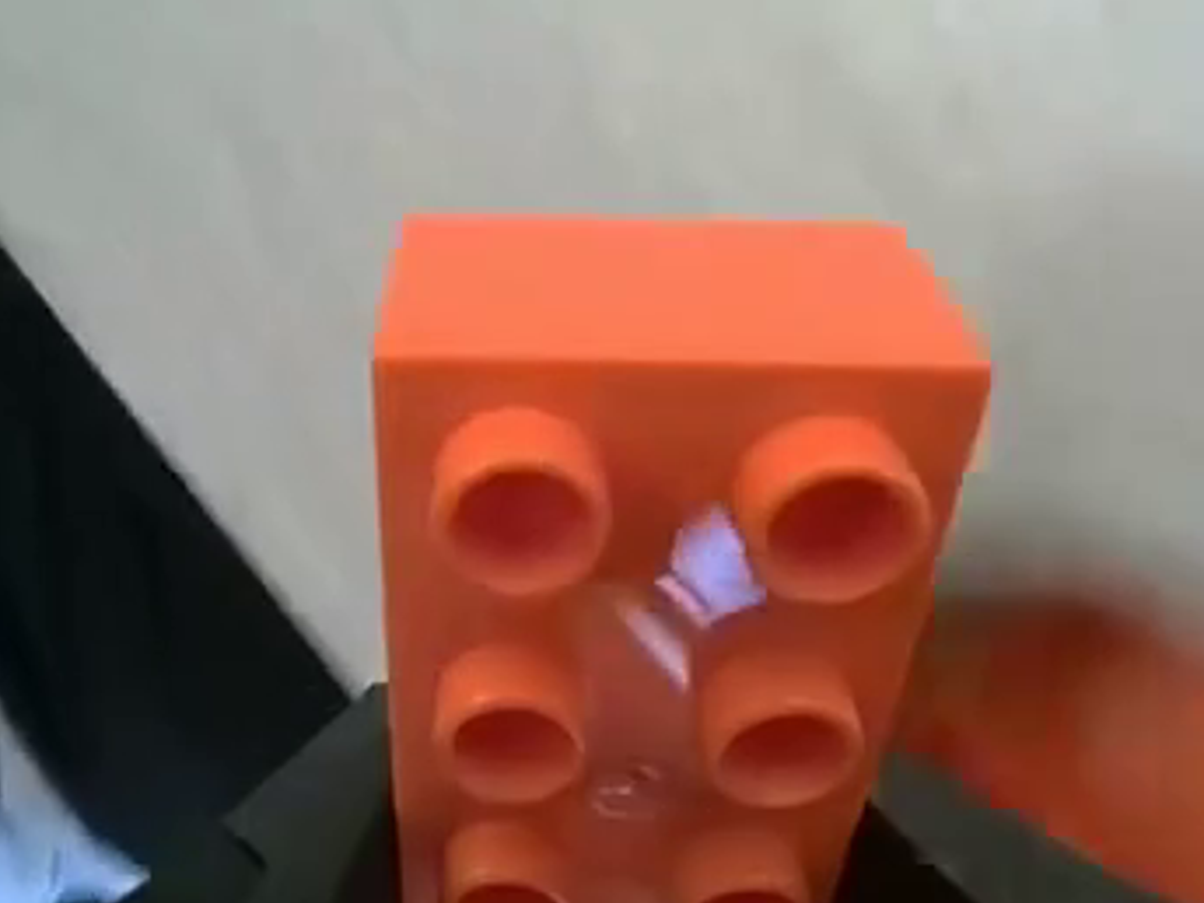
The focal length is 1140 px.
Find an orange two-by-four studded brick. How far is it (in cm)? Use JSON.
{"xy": [684, 390], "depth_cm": 5.9}
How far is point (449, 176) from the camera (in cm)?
23.7
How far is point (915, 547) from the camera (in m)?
0.06
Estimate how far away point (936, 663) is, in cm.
20.2
